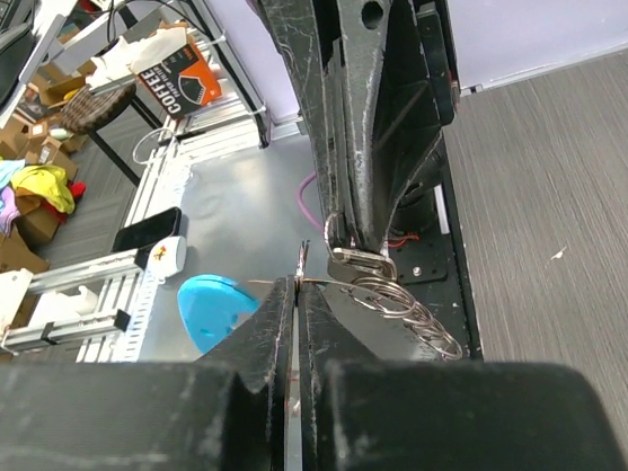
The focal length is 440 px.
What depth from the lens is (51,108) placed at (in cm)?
323.6

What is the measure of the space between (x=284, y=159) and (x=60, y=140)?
267.3cm

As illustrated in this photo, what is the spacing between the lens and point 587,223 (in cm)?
51.3

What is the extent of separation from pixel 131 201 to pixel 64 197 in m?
0.444

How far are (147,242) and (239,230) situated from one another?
176mm

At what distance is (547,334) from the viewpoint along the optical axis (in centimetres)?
46.0

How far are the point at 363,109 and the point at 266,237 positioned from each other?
1.796ft

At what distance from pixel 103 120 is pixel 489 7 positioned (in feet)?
4.520

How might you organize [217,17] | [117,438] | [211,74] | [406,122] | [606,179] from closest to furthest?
1. [117,438]
2. [406,122]
3. [606,179]
4. [217,17]
5. [211,74]

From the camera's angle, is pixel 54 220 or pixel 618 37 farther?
pixel 54 220

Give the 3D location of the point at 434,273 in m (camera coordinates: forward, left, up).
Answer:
(0.541, -0.147, -0.046)

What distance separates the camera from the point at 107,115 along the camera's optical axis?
157.3 cm

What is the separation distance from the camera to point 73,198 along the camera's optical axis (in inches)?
101.04

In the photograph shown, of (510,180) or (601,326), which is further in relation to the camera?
(510,180)

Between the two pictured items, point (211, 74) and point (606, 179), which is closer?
point (606, 179)

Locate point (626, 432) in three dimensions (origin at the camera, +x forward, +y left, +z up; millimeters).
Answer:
(389, -275, -173)

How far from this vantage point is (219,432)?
0.112 feet

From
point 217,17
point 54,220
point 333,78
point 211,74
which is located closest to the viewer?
point 333,78

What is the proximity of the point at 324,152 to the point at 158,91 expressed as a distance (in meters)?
0.912

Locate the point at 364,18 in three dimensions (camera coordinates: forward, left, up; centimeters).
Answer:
(15.3, -1.7, 7.5)

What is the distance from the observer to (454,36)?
0.703 metres

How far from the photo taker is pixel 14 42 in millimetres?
447

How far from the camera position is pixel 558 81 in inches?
25.75
